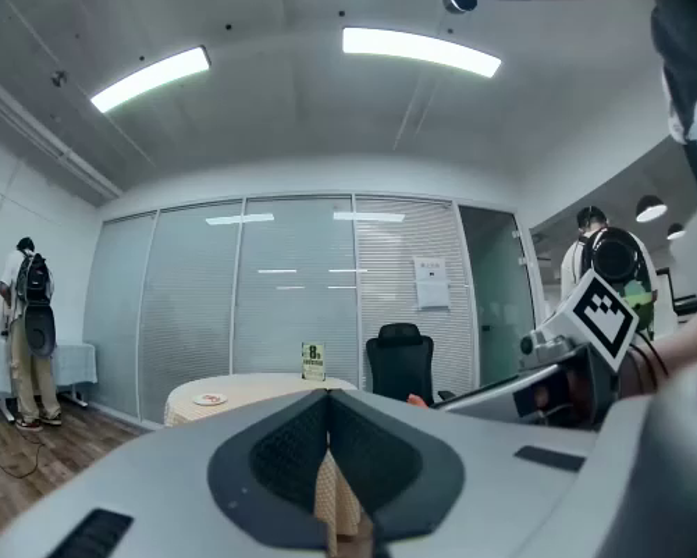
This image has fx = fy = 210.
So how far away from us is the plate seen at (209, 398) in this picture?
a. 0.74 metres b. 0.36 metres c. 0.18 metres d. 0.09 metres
a.
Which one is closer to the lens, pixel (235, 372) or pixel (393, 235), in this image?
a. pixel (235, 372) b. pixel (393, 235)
a.
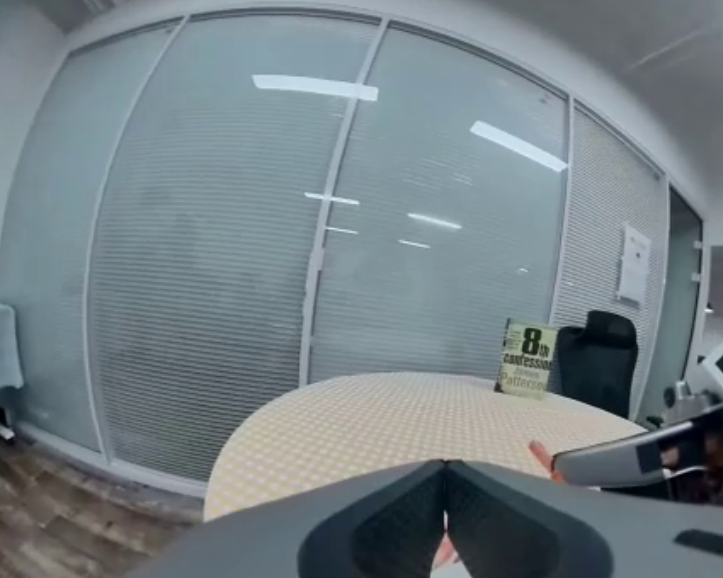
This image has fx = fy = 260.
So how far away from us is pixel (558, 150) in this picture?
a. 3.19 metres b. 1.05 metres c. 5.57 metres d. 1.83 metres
b.
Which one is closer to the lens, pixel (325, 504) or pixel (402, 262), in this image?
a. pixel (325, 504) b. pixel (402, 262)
a.
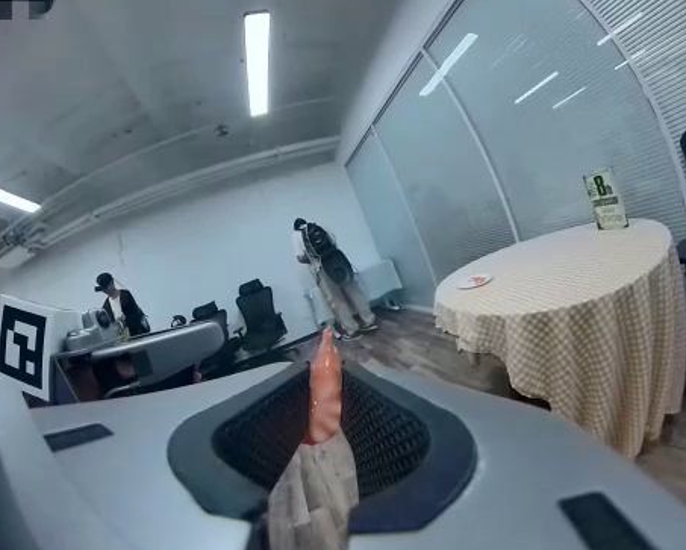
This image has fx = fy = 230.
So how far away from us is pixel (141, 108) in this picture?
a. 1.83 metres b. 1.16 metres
a.
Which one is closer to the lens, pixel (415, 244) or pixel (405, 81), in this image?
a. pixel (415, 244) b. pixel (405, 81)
b.
